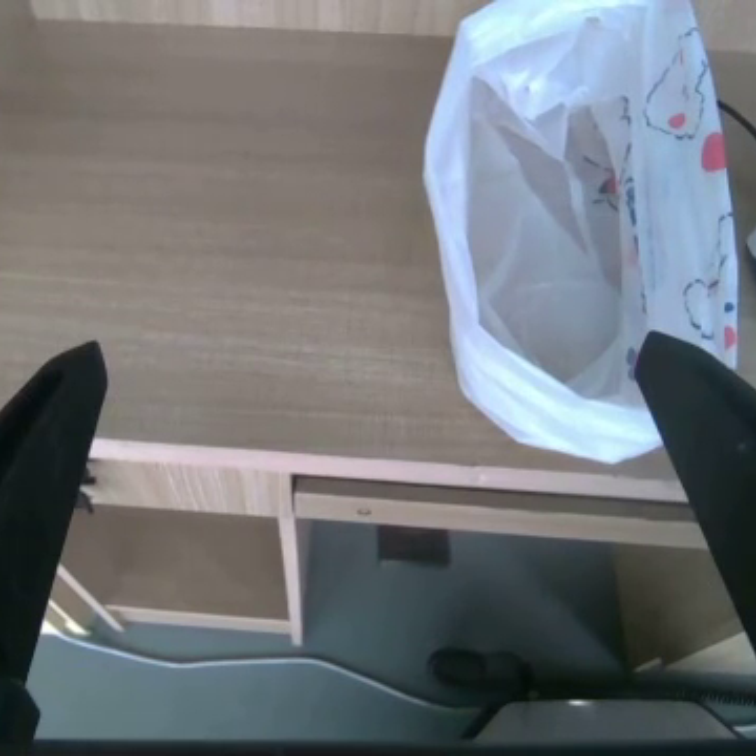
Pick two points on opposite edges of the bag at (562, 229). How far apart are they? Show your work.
Physical span ~ 16.5 cm
Edge pixels: (439, 245), (729, 209)
Span in pixels = sqrt((729 - 439)**2 + (245 - 209)**2) = 292 px
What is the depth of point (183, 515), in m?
1.016
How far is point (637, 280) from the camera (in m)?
0.458
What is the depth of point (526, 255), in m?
0.478
